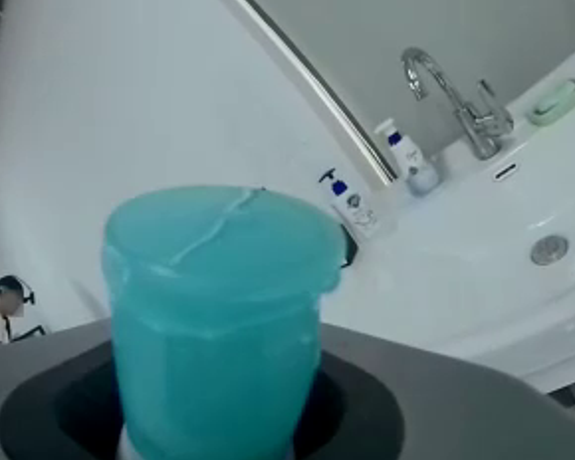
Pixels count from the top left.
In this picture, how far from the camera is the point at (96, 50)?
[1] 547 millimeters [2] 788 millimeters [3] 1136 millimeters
2
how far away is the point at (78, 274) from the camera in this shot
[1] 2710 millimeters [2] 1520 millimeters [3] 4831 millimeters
2
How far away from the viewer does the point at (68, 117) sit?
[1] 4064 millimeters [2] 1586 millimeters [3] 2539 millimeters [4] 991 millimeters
4
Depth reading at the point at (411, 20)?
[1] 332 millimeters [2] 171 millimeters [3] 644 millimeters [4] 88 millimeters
3
